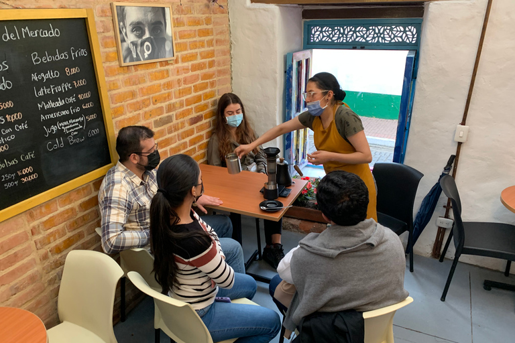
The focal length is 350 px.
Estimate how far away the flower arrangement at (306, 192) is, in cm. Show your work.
Edges: (309, 177), (305, 207)
Real size across the view ≈ 30.0 cm
Size in the image = sqrt((309 - 305)^2 + (207 - 177)^2) = 30 px
Distance = focal length * real size / size in the image = 350 * 30.0 / 30 = 350.0 cm
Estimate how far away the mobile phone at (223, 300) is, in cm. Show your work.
Edges: (215, 298), (231, 300)
Real size across the view ≈ 8.3 cm
Size in the image = sqrt((231 - 215)^2 + (300 - 298)^2) = 16 px
Distance = focal length * real size / size in the image = 350 * 8.3 / 16 = 181.6 cm
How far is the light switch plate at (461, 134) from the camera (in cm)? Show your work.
Edges: (463, 125), (459, 142)
Real size across the view ≈ 13.4 cm
Size in the image = sqrt((463 - 459)^2 + (142 - 125)^2) = 17 px
Distance = focal length * real size / size in the image = 350 * 13.4 / 17 = 275.9 cm
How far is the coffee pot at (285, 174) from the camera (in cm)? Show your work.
Edges: (283, 157), (283, 185)
Real size across the view ≈ 20.1 cm
Size in the image = 185 - 157 = 28 px
Distance = focal length * real size / size in the image = 350 * 20.1 / 28 = 251.3 cm
